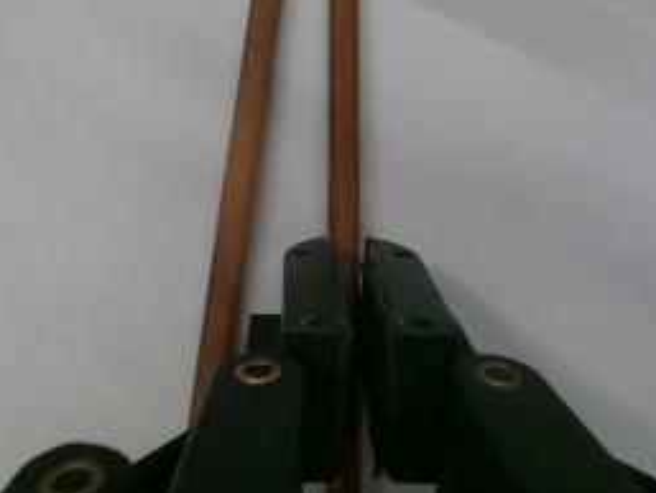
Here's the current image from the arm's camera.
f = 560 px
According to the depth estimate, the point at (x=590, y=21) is 145 mm from the camera.
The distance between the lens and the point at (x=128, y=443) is 98 mm.
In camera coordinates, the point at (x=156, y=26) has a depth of 128 mm.
